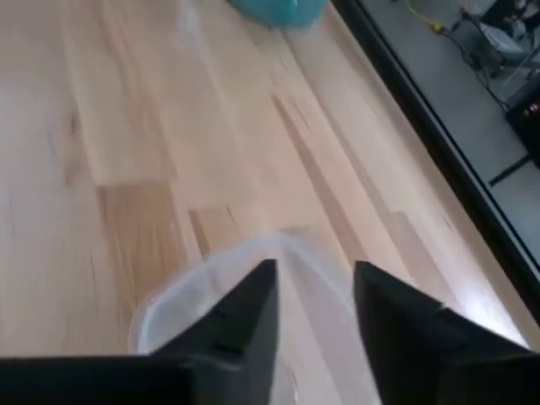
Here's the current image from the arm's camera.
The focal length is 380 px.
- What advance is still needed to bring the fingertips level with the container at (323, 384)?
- ~2.1 inches
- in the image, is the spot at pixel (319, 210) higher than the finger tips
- yes
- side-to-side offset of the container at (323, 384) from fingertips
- 0.4 inches to the right
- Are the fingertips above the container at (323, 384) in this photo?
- yes
